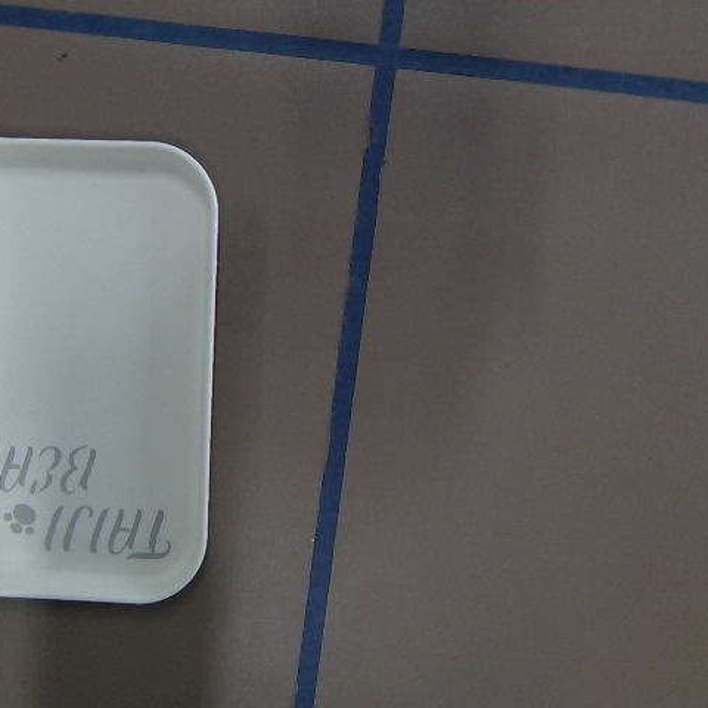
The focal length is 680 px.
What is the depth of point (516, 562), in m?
0.339
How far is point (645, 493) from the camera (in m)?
0.336
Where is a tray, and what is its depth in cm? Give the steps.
Location: (15, 288)
Edges: (6, 594), (18, 139)
Span in pixels = sqrt((18 - 6)^2 + (594 - 139)^2) = 455 px
Real span: about 22.6 cm
Depth = focal length * real span / span in pixels = 680 * 22.6 / 455 = 33.8 cm
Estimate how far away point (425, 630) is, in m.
0.341
